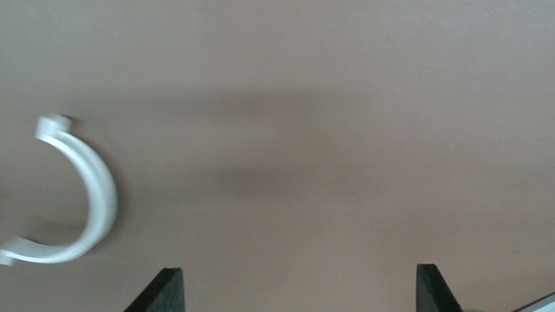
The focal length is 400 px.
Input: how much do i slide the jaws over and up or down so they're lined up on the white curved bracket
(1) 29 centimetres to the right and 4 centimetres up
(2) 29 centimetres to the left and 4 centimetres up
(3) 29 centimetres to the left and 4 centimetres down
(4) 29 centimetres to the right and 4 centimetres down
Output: (2) 29 centimetres to the left and 4 centimetres up
